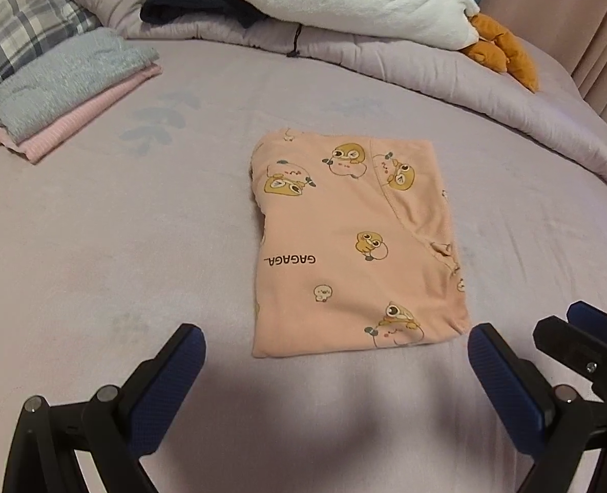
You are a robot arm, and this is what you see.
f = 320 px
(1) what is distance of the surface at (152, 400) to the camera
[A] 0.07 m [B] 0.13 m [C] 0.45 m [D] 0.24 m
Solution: [A] 0.07 m
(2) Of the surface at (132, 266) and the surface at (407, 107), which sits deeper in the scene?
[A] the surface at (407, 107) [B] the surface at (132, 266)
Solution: [A] the surface at (407, 107)
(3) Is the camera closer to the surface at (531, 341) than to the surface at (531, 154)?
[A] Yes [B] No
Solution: [A] Yes
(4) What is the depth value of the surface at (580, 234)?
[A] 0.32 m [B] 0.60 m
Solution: [A] 0.32 m
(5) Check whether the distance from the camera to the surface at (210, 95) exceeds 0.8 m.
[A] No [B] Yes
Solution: [A] No
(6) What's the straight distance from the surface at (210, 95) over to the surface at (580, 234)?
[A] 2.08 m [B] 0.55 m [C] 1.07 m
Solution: [B] 0.55 m
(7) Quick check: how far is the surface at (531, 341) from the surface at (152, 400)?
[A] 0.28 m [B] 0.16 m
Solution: [A] 0.28 m
